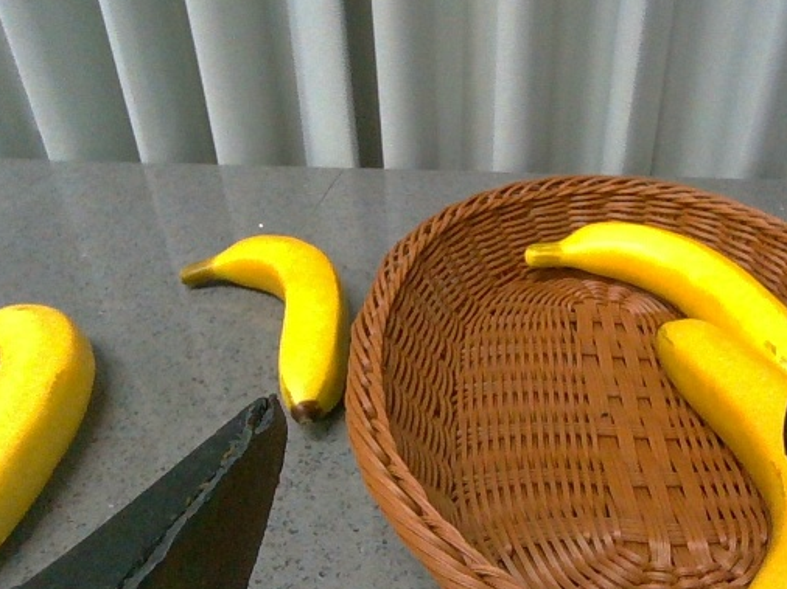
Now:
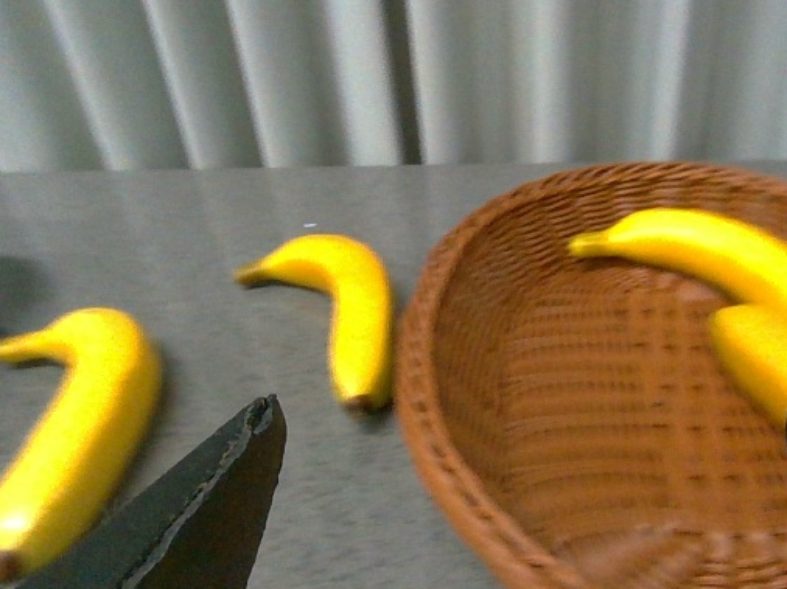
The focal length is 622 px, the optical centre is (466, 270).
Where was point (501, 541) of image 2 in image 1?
[447, 551]
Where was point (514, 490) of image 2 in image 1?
[460, 499]
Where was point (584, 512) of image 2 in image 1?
[530, 521]
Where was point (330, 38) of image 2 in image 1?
[288, 36]
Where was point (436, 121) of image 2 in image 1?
[393, 126]
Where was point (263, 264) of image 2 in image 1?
[211, 264]
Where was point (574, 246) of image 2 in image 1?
[528, 256]
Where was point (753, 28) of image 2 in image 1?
[705, 50]
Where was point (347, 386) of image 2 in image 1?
[294, 391]
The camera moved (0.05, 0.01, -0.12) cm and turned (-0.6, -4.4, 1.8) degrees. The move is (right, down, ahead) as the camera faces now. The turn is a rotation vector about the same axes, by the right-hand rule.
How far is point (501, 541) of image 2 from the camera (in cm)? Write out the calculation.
Same point in image 1: (447, 551)
Lens distortion: small
With the camera's turn undone = (447, 551) rotated by (0.6, 4.4, -1.8) degrees = (503, 543)
Parallax in x = 503 - 501 = 2 px, too small to triangulate
Depth ≈ 18.1 cm
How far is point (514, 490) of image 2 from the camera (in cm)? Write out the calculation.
Same point in image 1: (460, 499)
Lens distortion: small
With the camera's turn undone = (460, 499) rotated by (0.6, 4.4, -1.8) degrees = (515, 492)
Parallax in y = 492 - 490 = 2 px, too small to triangulate
Depth ≈ 26.7 cm
